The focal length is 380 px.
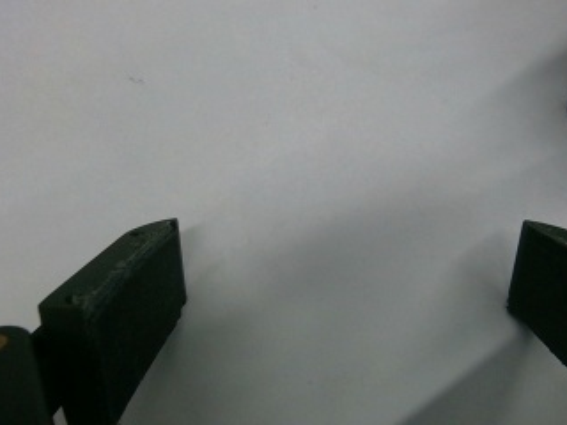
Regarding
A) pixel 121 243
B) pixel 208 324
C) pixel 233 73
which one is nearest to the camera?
pixel 121 243

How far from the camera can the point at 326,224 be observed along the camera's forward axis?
0.112 m

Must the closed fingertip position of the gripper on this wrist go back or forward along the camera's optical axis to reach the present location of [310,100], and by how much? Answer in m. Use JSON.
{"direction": "forward", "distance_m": 0.023}

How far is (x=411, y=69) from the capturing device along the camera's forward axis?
0.137m

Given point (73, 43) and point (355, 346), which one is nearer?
point (355, 346)

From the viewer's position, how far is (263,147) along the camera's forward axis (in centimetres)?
12.6

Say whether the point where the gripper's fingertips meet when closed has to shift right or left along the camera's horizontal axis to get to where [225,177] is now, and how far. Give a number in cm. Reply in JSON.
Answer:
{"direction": "left", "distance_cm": 3.7}

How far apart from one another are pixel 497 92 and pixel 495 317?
83 mm

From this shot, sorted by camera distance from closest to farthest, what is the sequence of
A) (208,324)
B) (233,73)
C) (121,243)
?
(121,243) < (208,324) < (233,73)

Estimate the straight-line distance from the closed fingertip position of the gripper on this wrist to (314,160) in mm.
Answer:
27

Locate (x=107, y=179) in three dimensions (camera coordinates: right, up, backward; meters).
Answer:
(-0.055, 0.010, -0.125)

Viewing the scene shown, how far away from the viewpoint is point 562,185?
111mm

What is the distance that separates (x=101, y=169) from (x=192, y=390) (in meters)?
0.075

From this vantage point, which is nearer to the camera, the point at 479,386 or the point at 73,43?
the point at 479,386

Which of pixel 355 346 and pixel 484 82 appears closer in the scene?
pixel 355 346

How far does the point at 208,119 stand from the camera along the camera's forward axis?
133mm

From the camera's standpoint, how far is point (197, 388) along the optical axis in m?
0.095

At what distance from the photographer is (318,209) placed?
11.4cm

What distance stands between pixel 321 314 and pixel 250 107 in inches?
2.96

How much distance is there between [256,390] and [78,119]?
10.9cm

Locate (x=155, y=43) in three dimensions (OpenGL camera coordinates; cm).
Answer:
(-5.0, 6.6, -15.4)

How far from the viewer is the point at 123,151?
0.426 feet

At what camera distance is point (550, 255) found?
74mm

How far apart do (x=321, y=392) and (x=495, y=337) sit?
43 millimetres

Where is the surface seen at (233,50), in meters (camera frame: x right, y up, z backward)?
(-0.019, 0.062, -0.148)

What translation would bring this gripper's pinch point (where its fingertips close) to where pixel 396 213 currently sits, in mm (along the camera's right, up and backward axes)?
(14, 6, 0)

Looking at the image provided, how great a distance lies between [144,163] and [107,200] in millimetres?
16
